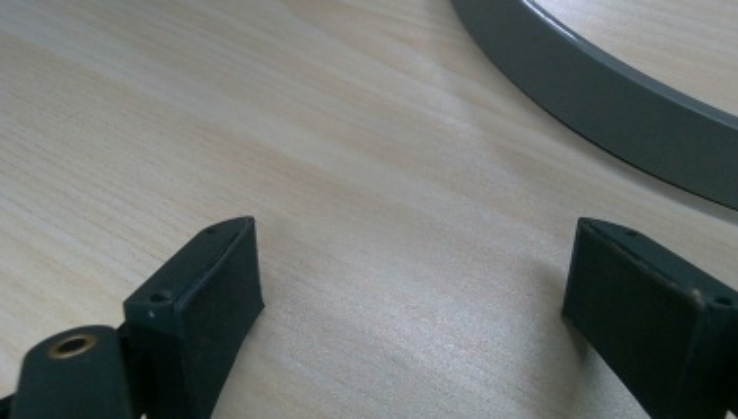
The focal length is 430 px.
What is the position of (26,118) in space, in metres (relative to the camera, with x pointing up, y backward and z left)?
(0.029, -0.136, 0.109)

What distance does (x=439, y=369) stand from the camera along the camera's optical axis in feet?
0.320

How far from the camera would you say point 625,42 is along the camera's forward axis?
15.0 centimetres

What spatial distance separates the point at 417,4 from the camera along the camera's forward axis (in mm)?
161

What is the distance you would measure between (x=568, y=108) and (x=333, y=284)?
8.7 centimetres

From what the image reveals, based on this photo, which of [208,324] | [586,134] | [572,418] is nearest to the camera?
[208,324]

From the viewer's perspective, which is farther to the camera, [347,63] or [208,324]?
[347,63]

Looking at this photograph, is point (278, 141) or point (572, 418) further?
point (278, 141)

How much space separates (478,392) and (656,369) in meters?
0.039

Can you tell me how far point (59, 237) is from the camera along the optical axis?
115 millimetres

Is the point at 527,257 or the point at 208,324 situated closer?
the point at 208,324

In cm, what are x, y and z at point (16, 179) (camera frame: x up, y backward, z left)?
(0.9, -12.5, 10.3)

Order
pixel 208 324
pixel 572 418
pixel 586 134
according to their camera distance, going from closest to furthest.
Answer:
pixel 208 324
pixel 572 418
pixel 586 134

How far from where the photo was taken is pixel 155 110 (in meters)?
0.137

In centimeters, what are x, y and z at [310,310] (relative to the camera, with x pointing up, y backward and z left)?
(-2.5, -10.5, 1.4)

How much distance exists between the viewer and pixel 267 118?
135 mm

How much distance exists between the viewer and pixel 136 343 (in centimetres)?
6.1

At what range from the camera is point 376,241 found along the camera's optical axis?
0.373 ft

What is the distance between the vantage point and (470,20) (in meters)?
0.150

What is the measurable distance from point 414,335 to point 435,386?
0.012m

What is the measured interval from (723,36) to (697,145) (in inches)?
3.02

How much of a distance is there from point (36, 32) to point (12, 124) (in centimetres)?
4.4

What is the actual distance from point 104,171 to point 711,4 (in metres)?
0.221
